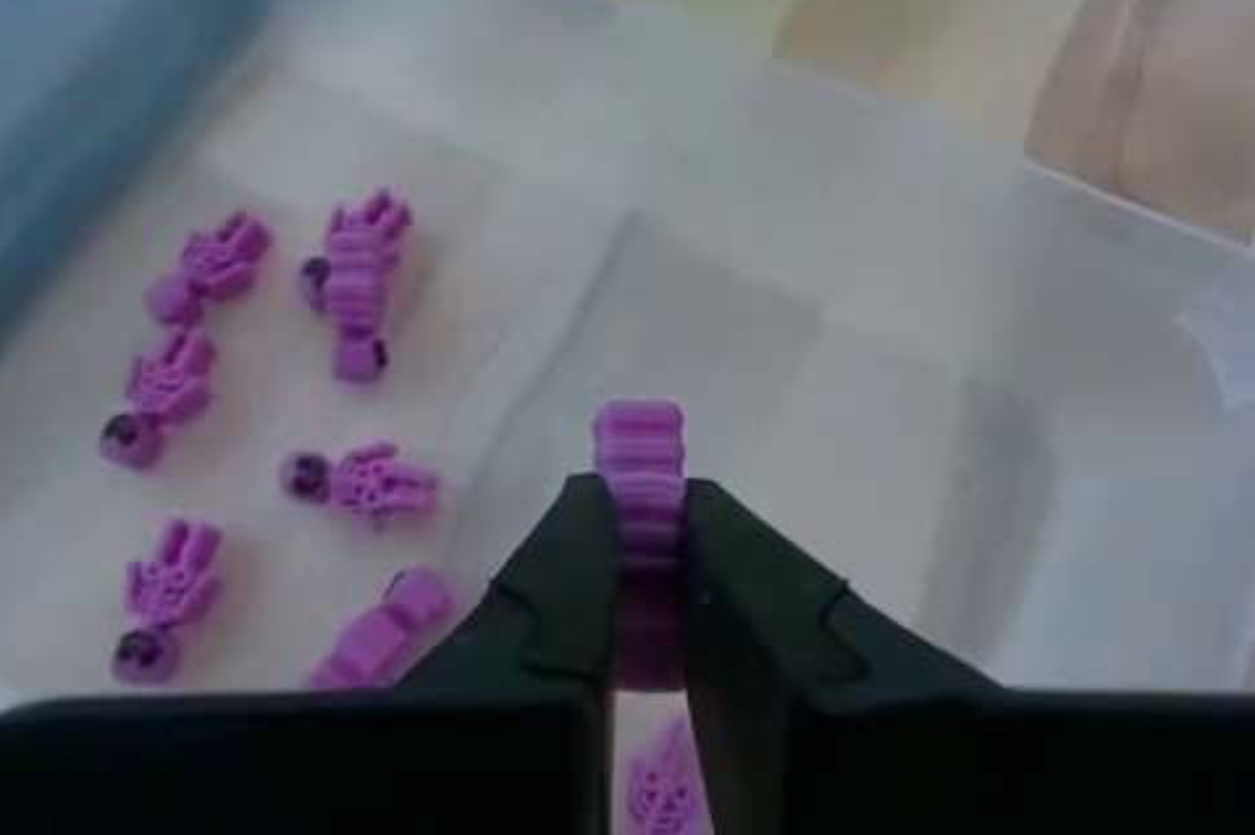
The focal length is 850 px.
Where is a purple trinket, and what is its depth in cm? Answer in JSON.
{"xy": [639, 473], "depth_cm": 10.5}
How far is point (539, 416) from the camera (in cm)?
19.9
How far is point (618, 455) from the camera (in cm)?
10.7
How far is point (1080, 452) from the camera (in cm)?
19.1
